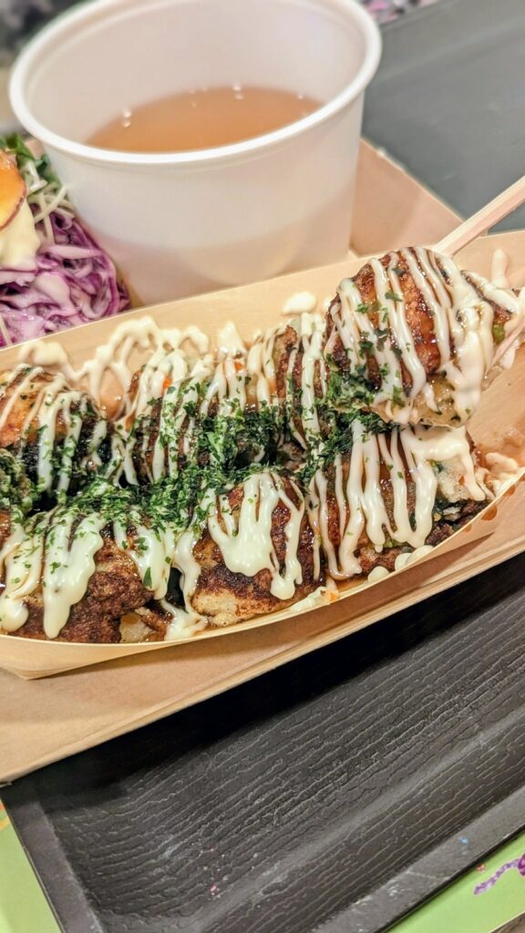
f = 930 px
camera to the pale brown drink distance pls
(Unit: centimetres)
Approximately 25 centimeters
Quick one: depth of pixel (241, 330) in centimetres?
Approximately 23 centimeters
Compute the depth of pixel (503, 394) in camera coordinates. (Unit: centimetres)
Approximately 22 centimeters
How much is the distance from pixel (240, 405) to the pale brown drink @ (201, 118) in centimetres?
Approximately 9 centimeters
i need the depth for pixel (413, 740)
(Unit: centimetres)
Approximately 19 centimeters
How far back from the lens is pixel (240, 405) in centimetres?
Approximately 21 centimeters
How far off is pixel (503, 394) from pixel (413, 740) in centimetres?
Approximately 8 centimeters
